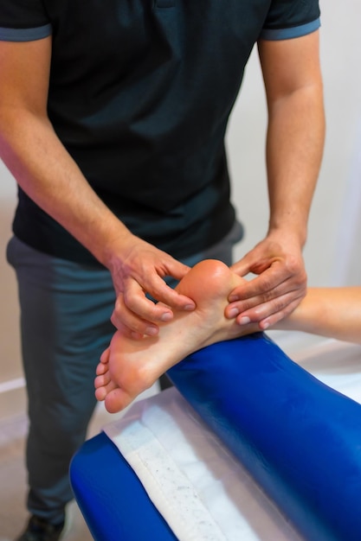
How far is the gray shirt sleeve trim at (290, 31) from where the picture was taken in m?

The depth at the gray shirt sleeve trim at (290, 31) is 1.65m.

